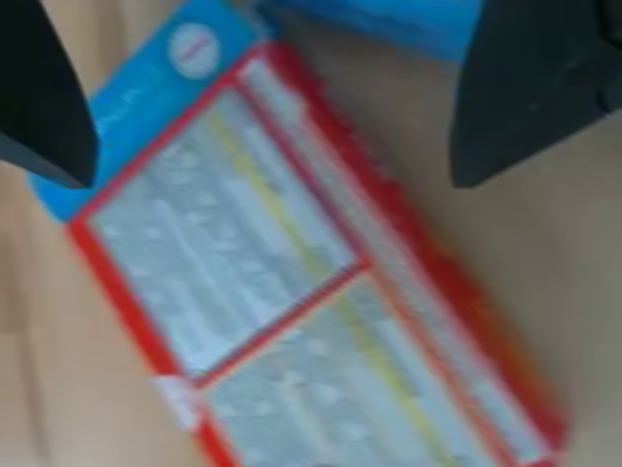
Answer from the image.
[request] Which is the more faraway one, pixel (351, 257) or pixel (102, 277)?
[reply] pixel (102, 277)
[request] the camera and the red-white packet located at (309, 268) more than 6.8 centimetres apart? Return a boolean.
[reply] true
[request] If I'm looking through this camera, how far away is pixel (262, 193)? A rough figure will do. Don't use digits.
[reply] thirteen centimetres
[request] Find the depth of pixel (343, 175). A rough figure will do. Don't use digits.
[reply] twelve centimetres
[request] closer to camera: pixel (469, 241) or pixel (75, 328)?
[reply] pixel (469, 241)
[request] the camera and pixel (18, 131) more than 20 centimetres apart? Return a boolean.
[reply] false
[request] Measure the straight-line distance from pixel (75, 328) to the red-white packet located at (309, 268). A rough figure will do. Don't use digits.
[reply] nine centimetres
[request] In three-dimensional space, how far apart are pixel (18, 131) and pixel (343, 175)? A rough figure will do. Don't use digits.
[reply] six centimetres
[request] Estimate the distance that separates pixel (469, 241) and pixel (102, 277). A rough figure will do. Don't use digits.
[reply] nine centimetres
